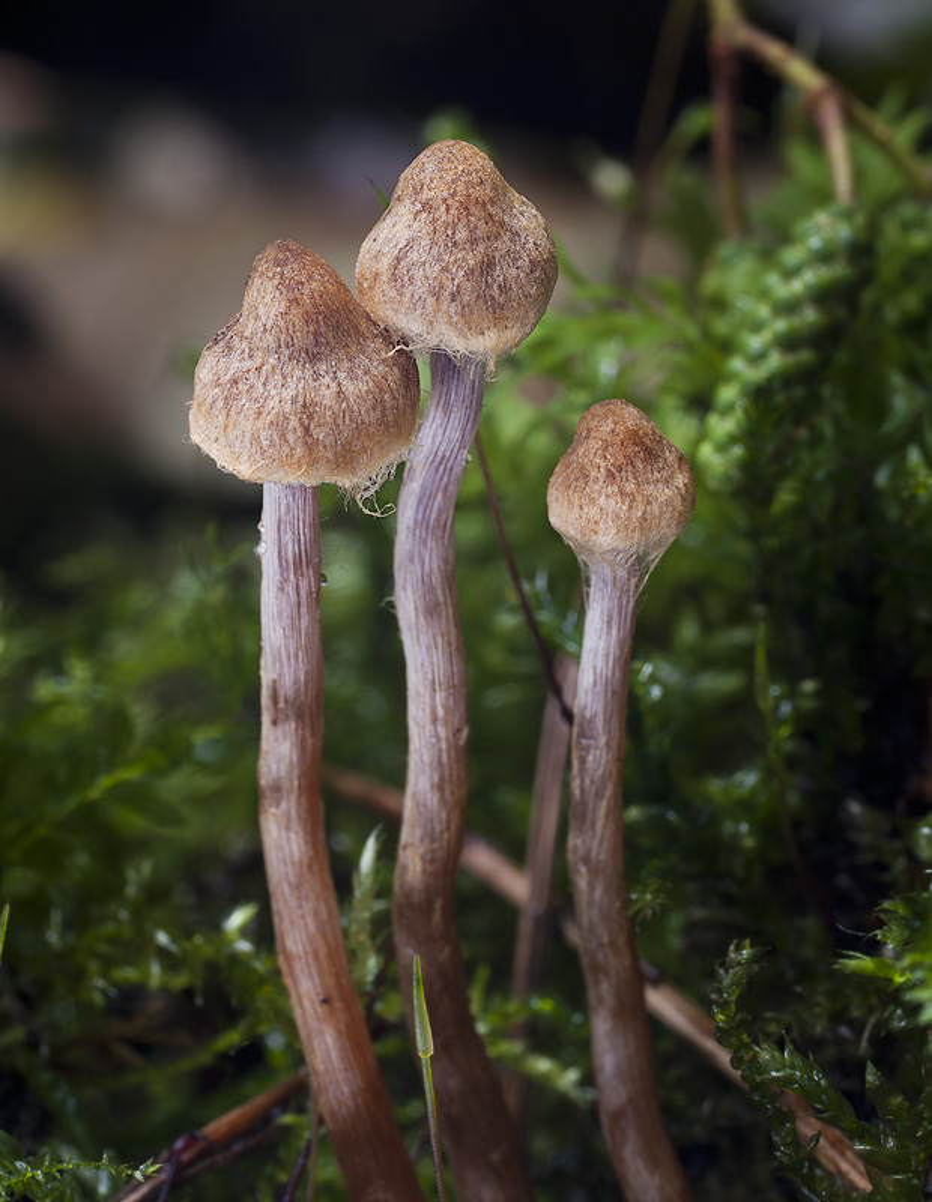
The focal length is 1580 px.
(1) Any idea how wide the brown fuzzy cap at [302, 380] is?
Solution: 1.4 cm
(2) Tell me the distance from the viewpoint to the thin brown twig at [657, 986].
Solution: 11.4 cm
